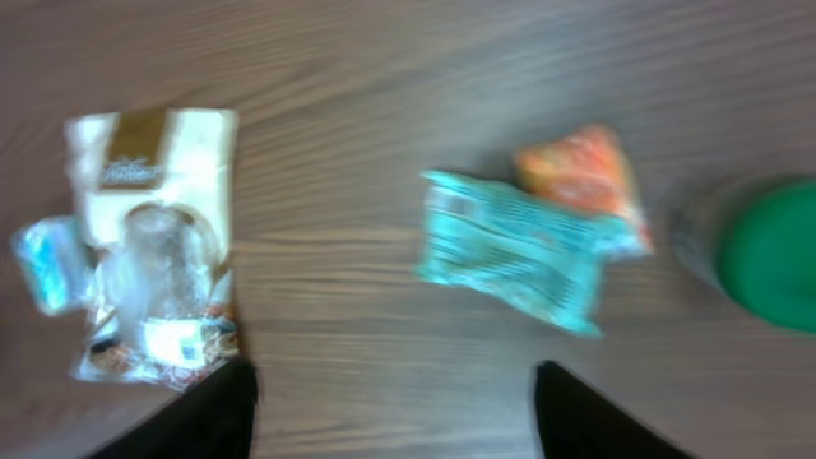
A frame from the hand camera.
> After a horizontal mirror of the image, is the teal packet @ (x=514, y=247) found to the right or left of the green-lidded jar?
right
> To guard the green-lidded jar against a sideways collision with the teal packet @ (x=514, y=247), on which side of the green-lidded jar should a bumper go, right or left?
left
